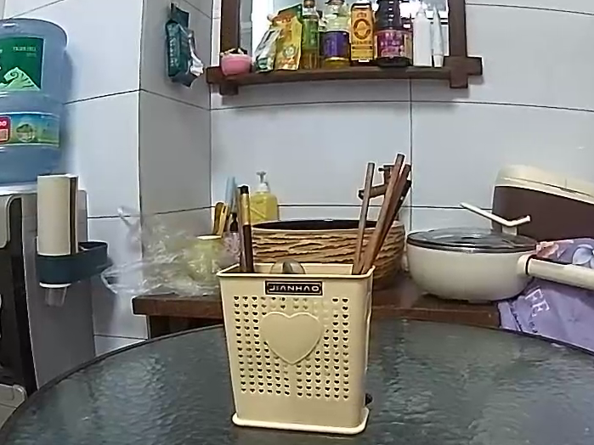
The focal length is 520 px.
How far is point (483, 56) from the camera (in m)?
1.298
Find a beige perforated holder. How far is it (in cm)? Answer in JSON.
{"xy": [294, 329], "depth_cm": 47.9}
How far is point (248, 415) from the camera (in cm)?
51.3
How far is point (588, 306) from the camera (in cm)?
88.9
